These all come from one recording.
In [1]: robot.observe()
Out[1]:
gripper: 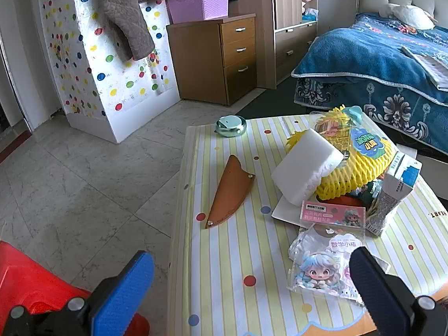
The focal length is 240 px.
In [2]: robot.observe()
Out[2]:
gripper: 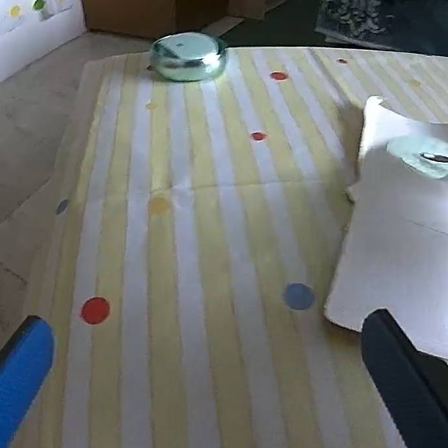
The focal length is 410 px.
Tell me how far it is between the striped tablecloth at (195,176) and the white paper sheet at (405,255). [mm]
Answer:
about 133 mm
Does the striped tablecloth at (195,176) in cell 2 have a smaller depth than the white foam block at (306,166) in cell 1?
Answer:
yep
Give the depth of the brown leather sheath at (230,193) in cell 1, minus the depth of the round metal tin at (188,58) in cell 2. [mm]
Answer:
58 mm
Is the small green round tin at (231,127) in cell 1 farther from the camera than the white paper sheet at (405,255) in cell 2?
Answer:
yep
